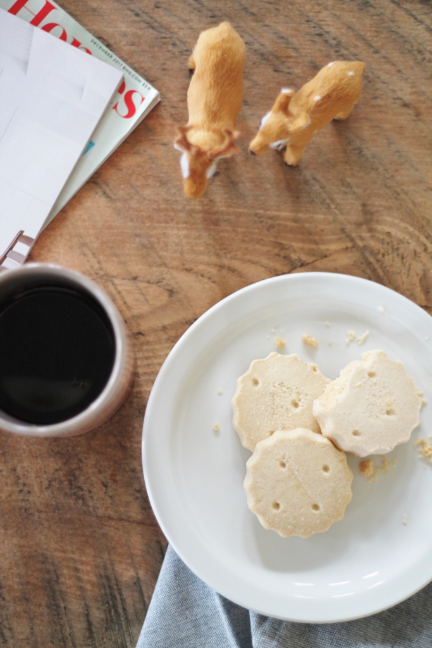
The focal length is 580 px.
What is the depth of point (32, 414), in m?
0.310
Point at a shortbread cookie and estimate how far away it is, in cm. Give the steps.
Pixel: (369, 405)
Edges: (329, 436), (408, 376)
Apparent size = √((408 - 329)² + (436 - 376)²) = 99 px
Physical size ≈ 5.6 cm
Distance = focal length × physical size / apparent size = 580 × 5.6 / 99 = 32.8 cm
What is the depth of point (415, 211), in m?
0.359
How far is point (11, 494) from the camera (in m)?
0.355
